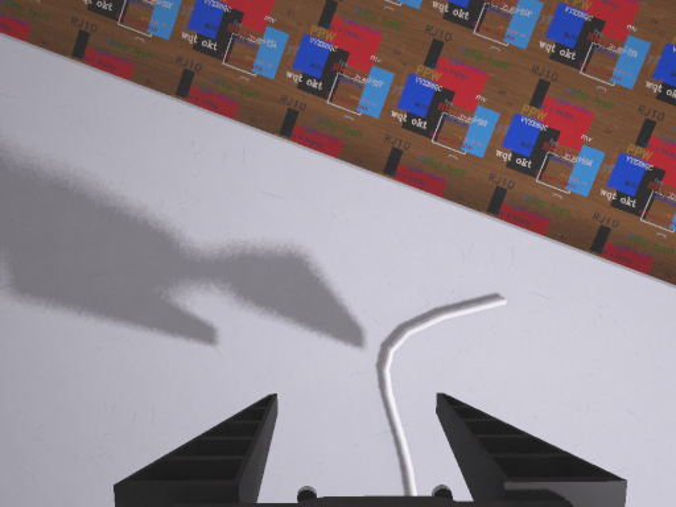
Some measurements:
3D distance between the surface at (531, 176) and the surface at (23, 336): 98.9 cm
far object the surface at (465, 379) vs the surface at (586, 65): The surface at (586, 65)
the surface at (531, 176) camera range: 87.8 cm
foreground pick, the surface at (390, 4) vs the surface at (23, 336): The surface at (23, 336)
depth excess of the surface at (551, 65) over the surface at (181, 295): 67.3 cm
range the surface at (390, 4) to the surface at (586, 65): 51.4 cm
spatial distance the surface at (551, 65) to the surface at (181, 295): 103.9 cm
